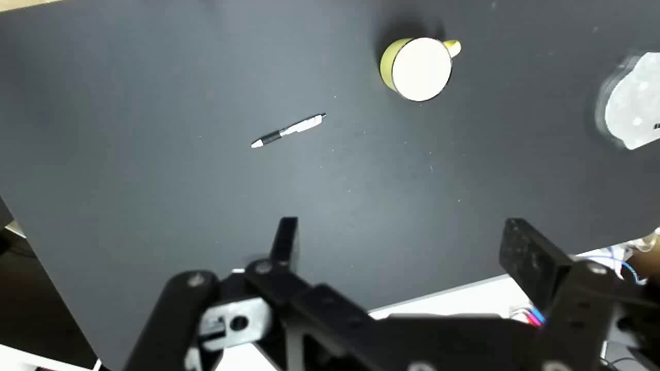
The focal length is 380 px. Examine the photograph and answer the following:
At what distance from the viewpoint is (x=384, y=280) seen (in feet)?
2.708

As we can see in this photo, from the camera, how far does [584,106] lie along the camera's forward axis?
0.751 meters

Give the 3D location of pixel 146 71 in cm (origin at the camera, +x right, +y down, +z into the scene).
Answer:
(-29.3, -18.1, 59.4)

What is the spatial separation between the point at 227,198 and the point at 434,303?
20.93 inches

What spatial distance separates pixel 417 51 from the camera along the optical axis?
562 millimetres

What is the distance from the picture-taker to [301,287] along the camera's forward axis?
0.342 feet

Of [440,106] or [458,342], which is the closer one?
[458,342]

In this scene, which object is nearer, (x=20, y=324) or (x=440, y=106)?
(x=440, y=106)

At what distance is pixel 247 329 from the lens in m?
0.115

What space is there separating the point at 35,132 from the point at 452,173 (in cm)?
73.1

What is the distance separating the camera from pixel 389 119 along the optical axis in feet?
2.270

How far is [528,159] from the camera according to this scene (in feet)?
2.544

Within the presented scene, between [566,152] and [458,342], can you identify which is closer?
[458,342]

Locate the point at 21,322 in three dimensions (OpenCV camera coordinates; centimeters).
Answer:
(-125.1, 54.3, 152.1)

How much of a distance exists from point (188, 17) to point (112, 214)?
366 millimetres

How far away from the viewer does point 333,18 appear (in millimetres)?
612

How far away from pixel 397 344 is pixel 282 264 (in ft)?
0.180
